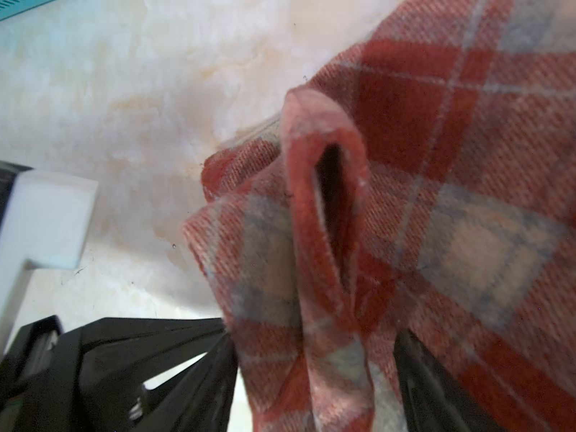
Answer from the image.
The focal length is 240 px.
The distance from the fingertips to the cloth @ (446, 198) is 3.2 in.
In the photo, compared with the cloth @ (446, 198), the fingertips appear lower.
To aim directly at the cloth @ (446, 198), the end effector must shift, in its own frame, up.
